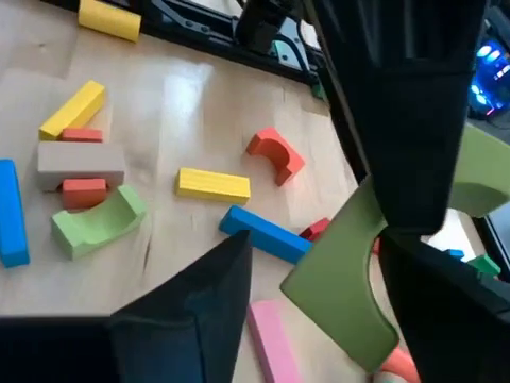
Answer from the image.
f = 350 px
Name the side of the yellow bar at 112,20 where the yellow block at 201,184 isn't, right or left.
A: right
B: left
B
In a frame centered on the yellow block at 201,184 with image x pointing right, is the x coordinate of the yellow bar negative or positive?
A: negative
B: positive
A
